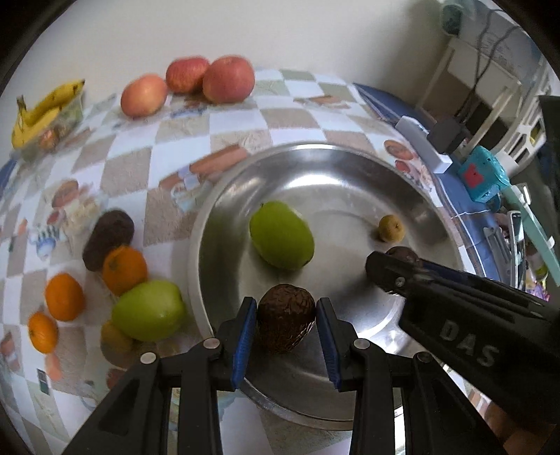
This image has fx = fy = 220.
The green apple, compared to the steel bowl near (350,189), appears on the left side in the image.
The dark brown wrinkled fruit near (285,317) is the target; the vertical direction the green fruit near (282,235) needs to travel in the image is down.
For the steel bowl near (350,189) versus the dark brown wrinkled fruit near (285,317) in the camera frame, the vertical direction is up.
